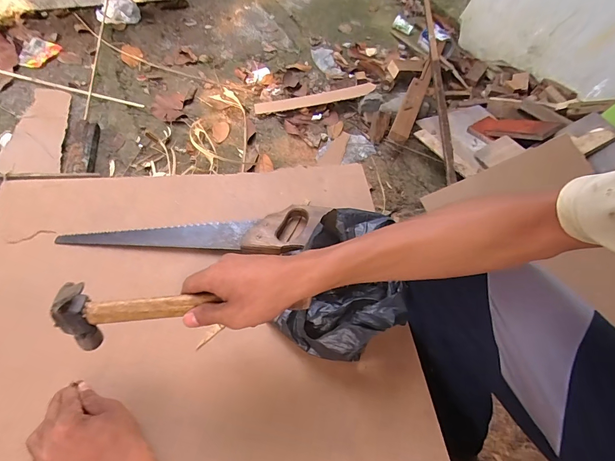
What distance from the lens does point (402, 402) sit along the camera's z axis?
43.3cm

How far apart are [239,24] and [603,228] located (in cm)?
174.9

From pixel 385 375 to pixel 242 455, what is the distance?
194mm

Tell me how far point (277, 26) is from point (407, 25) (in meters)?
0.749

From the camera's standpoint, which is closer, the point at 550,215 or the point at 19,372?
the point at 550,215

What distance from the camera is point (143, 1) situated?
160.4cm

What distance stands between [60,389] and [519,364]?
0.533 metres

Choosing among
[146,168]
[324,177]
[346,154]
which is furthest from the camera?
[346,154]

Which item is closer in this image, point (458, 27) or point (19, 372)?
point (19, 372)

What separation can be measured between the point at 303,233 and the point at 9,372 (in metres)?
0.415

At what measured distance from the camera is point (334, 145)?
1.211 m

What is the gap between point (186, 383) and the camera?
0.436 m

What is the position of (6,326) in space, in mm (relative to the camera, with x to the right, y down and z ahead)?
(-401, 127, 465)

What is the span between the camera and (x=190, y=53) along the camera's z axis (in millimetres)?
1439

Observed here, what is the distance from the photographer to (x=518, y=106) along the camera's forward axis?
1340mm

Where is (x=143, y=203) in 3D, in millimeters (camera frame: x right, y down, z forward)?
(-284, -47, 605)

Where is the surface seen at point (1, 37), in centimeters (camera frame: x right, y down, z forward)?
(-120.1, -76.0, 137.2)

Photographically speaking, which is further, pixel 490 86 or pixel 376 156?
pixel 490 86

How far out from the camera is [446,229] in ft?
1.078

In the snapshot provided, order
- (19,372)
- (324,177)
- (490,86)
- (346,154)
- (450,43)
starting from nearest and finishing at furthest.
(19,372)
(324,177)
(346,154)
(490,86)
(450,43)

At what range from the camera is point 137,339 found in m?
0.464

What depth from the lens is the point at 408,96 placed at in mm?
1264

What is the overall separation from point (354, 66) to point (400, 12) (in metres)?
0.851
